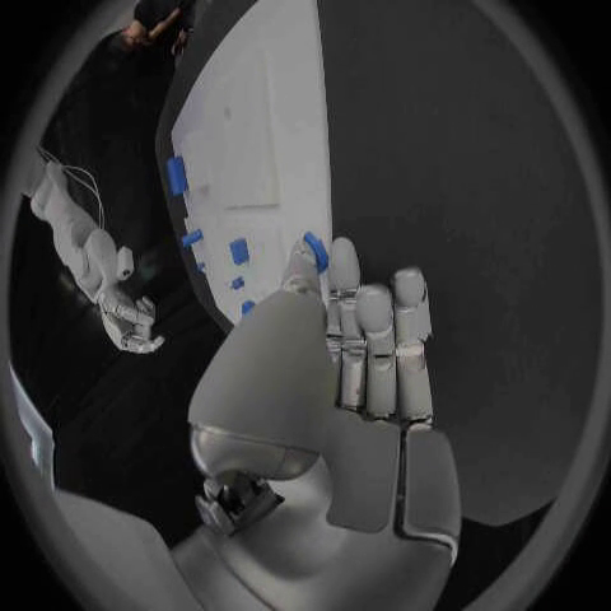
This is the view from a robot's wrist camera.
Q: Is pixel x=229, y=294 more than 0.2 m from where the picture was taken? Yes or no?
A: yes
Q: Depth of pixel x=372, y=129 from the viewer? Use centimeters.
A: 8.0
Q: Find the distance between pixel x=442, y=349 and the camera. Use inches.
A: 4.4
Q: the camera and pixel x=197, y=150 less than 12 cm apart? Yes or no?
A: no
